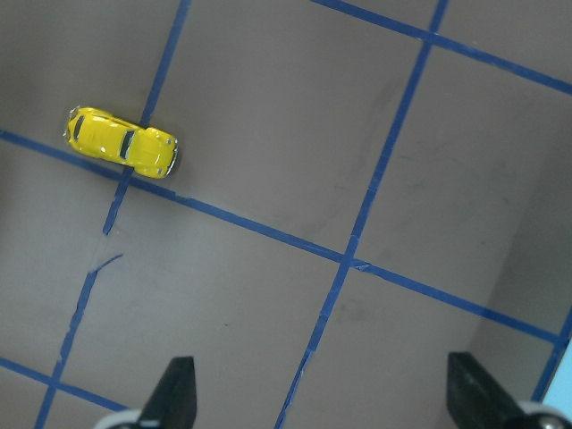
Exceeds 0.09m in width: the yellow beetle car? True or false?
false
I'm curious how long the yellow beetle car is. Use meters. Reply in plain English.
Roughly 0.111m.
How far does the yellow beetle car lie from the point of view of this shot (meters)? Reply in plain English.
Depth: 0.396m.
